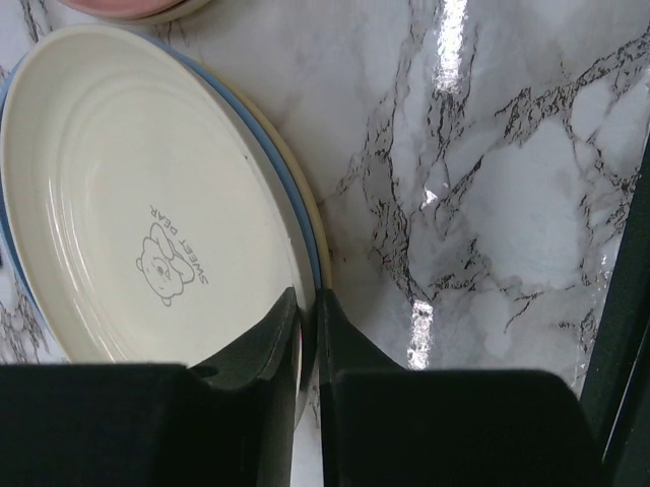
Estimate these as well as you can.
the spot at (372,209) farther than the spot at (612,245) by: 3.5cm
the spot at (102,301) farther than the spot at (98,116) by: 5.2cm
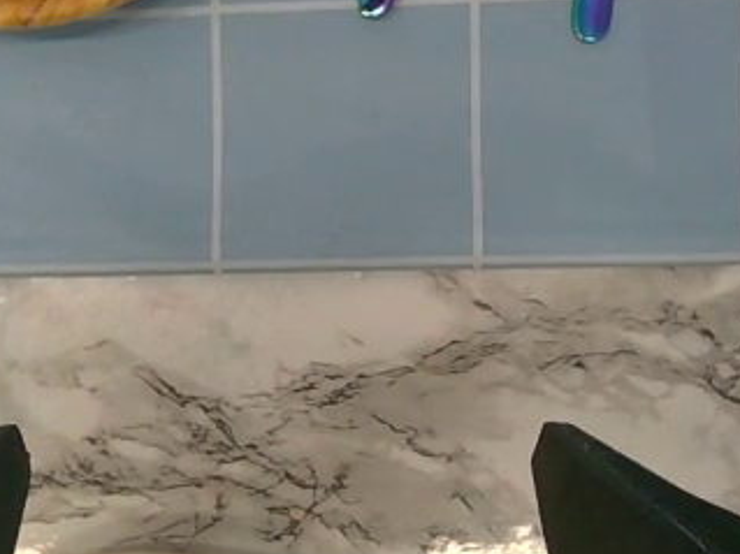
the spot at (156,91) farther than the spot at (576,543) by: 16.9cm
